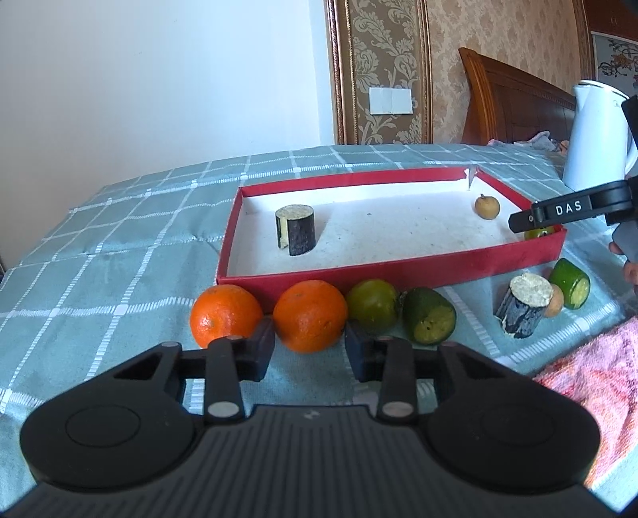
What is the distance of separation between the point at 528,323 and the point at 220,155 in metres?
0.85

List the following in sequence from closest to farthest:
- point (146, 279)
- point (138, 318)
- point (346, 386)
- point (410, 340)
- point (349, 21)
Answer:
point (346, 386)
point (410, 340)
point (138, 318)
point (146, 279)
point (349, 21)

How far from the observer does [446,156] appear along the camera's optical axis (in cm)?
54.9

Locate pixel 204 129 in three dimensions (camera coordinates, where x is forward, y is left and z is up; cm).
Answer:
(76.3, 30.4, 35.1)

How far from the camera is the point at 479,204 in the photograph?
29.6cm

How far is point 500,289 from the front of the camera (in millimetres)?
202

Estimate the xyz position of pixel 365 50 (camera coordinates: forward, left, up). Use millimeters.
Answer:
(738, -164, 609)

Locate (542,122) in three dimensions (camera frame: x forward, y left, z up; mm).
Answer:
(1146, -1266, 710)

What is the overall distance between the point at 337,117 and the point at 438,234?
0.64 meters

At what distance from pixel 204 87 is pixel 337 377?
32.68 inches

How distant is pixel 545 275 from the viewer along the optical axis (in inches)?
8.16

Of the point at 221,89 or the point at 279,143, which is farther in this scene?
the point at 279,143

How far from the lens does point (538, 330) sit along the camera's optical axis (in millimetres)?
158

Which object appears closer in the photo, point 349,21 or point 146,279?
point 146,279

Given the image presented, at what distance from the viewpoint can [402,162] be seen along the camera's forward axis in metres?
0.50

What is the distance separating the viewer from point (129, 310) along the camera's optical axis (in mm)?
210

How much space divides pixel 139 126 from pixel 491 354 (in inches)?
35.41

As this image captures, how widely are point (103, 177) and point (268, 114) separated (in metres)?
0.53

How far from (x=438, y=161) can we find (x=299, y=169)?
263 millimetres

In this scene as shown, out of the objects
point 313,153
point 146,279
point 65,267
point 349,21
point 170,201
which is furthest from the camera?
point 349,21

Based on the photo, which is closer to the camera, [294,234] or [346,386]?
[346,386]

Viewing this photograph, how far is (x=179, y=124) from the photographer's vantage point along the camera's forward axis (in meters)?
0.73

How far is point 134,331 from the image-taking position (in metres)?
0.19
